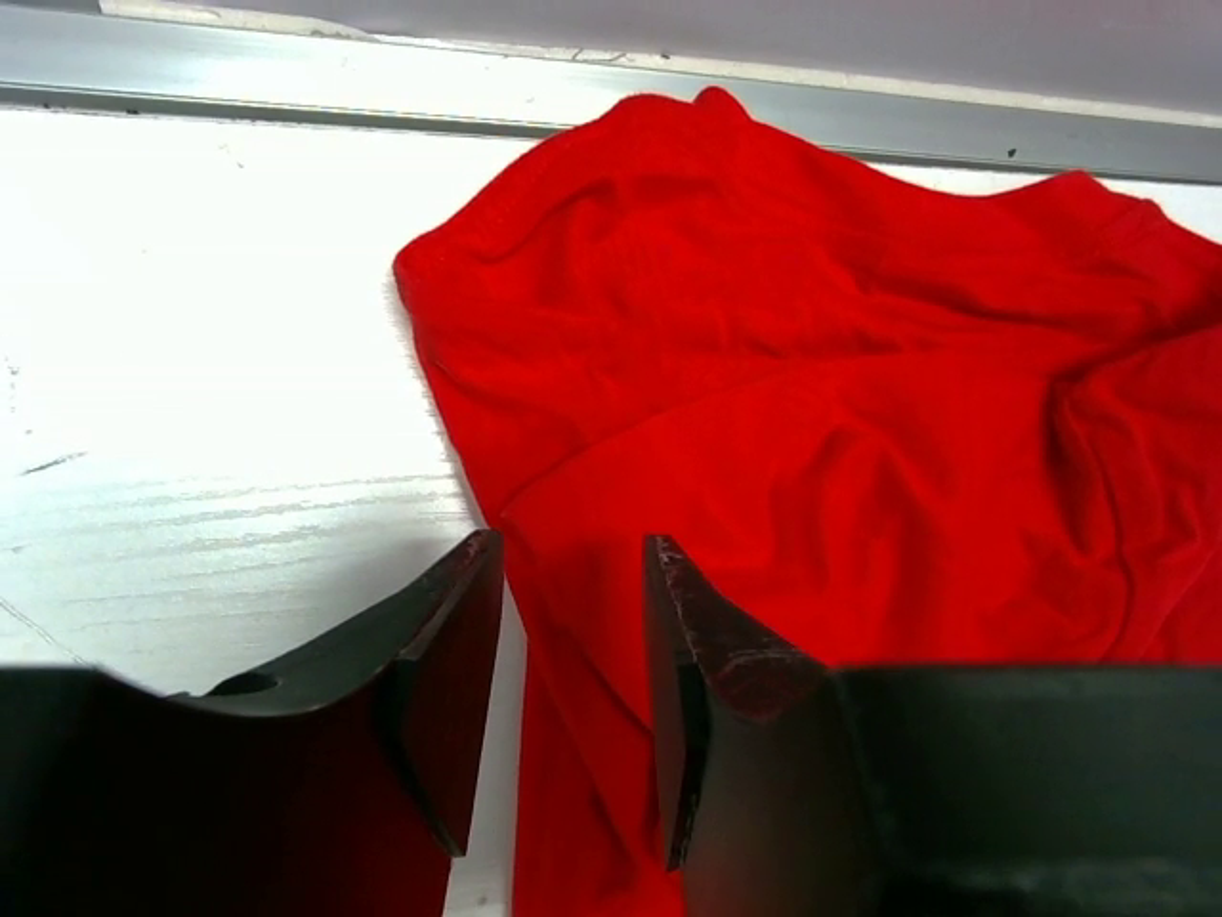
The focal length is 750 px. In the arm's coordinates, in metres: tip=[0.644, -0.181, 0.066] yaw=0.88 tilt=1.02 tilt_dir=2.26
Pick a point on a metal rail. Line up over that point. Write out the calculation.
Metal rail: at (289, 79)
Going straight down, the gripper lands at: (536, 549)
Offset right in the image ≈ -0.062 m
Offset up in the image ≈ 0.120 m
Image right, in the arm's axes = (cos(yaw), sin(yaw)) = (cos(0.88), sin(0.88)) = (0.637, 0.771)
Image up, in the arm's axes = (-sin(yaw), cos(yaw)) = (-0.771, 0.637)
Move = offset right × image right + offset up × image up = -0.062 × (0.637, 0.771) + 0.120 × (-0.771, 0.637) = (-0.132, 0.029) m
Goal = tip + move = (0.644, -0.181) + (-0.132, 0.029) = (0.512, -0.152) m
Distance to move = √((-0.132)² + 0.029²) = 0.135 m
Lined up before moving (within 0.02 m)? 0.135 ≥ 0.02, so no
